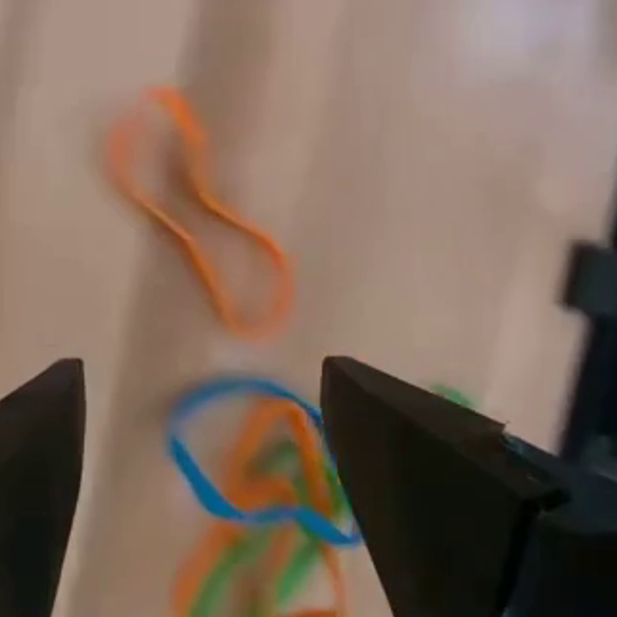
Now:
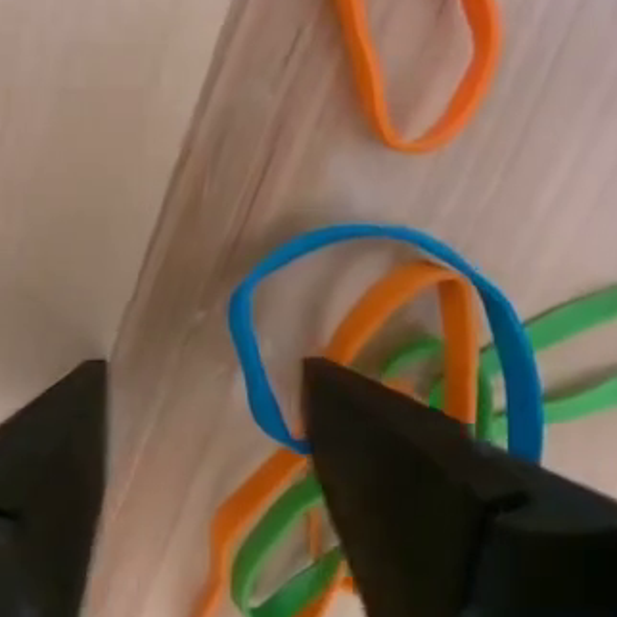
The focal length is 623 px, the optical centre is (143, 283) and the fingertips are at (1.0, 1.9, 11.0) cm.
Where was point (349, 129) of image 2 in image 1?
[216, 328]
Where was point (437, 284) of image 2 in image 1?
[287, 412]
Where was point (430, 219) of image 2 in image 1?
[273, 372]
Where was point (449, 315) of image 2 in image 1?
[298, 432]
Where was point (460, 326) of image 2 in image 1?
[306, 440]
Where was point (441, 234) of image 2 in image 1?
[281, 382]
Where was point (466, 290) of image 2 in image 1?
[304, 415]
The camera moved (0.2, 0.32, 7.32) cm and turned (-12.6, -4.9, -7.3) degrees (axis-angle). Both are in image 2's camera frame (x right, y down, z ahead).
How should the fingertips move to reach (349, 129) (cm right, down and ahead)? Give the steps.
Same point in image 1: (216, 328)
Lens distortion: small
Corrected for the turn = (216, 328) rotated by (12.6, 4.9, 7.3) degrees = (274, 203)
Shift in x = 274 − 349 = -75 px
Pixels from centre = 274 − 143 = 131 px
Depth = (focal length × move right − pixels from centre × move ahead) / shift = (623 × 0.2 − 131 × 7.32) / (-75) = (124.6 − 958.92) / (-75) = -834.32 / (-75) = 11.1 cm
Right of the camera = (x − centre x) × depth / focal length = (349 − 143) × 11.1 / 623 = 3.7 cm
Down from the camera = (y − centre y) × depth / focal length = (129 − 283) × 11.1 / 623 = -2.7 cm
Offset = (right, down, depth) − fingertips = (3.7, -2.7, 11.1) − (1.0, 1.9, 11.0) = (2.7, -4.6, 0.1) cm
Between the fingers? no
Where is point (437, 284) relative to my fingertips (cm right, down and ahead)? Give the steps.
Same point in image 1: (287, 412)
Lens distortion: small
Corrected for the turn = (287, 412) rotated by (12.6, 4.9, 7.3) degrees = (331, 295)
Shift in x = 331 − 437 = -106 px
Pixels from centre = 331 − 143 = 188 px
Depth = (focal length × move right − pixels from centre × move ahead) / shift = (623 × 0.2 − 188 × 7.32) / (-106) = (124.6 − 1376.16) / (-106) = -1251.56 / (-106) = 11.8 cm
Right of the camera = (x − centre x) × depth / focal length = (437 − 143) × 11.8 / 623 = 5.6 cm
Down from the camera = (y − centre y) × depth / focal length = (284 − 283) × 11.8 / 623 = 0.0 cm
Offset = (right, down, depth) − fingertips = (5.6, 0.0, 11.8) − (1.0, 1.9, 11.0) = (4.6, -1.9, 0.8) cm
Between the fingers? no
